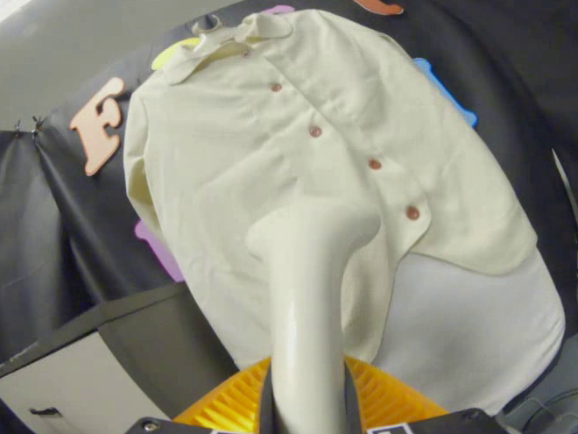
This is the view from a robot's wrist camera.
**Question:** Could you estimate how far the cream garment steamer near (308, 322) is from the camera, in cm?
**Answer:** Roughly 11.7 cm from the viewpoint.

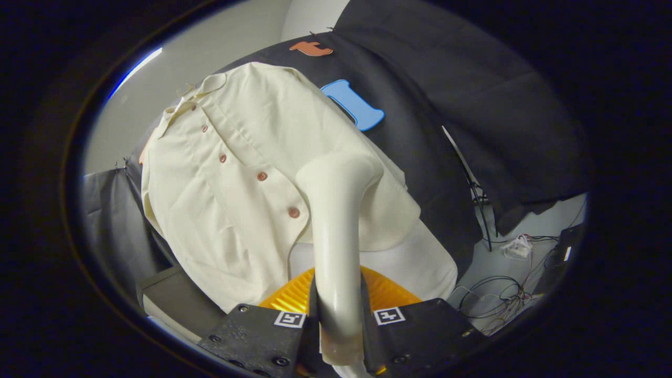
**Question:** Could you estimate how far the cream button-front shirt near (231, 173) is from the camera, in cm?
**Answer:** Roughly 21.1 cm from the viewpoint.

